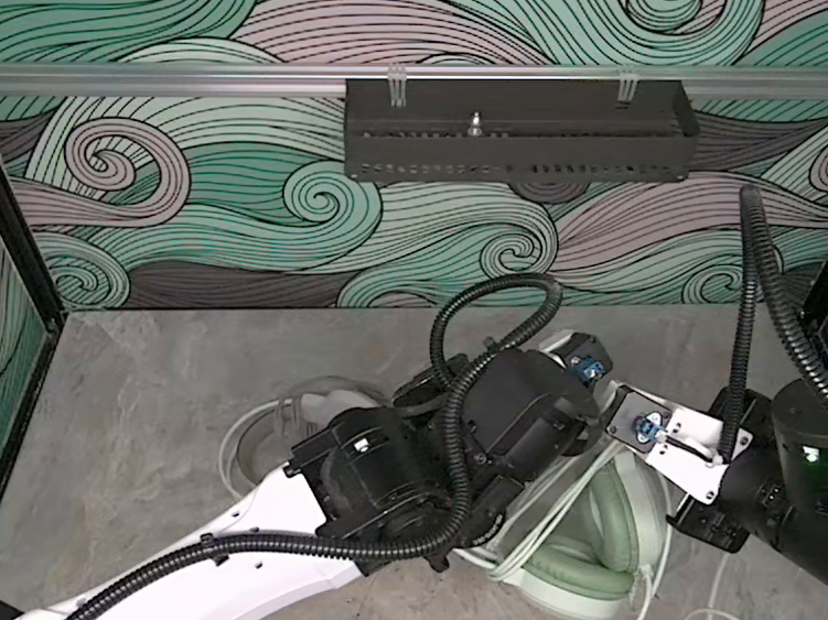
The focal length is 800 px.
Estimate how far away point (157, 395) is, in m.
1.150
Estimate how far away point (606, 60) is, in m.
0.985
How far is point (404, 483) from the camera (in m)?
0.424
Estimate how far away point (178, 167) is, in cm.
110.8
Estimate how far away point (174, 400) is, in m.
1.131
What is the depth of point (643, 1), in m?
0.930
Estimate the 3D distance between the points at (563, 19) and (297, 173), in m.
0.400
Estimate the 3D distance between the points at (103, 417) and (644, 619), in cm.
78.8
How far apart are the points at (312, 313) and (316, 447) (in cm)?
82.9
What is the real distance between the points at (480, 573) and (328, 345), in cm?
62.8
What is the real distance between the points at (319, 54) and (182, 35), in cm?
16.3
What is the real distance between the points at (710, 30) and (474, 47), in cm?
28.2
